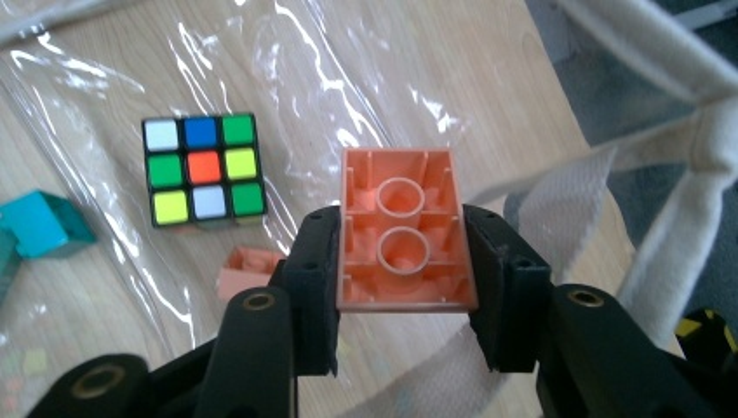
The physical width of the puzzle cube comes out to 54 mm.
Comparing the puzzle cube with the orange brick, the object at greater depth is the puzzle cube.
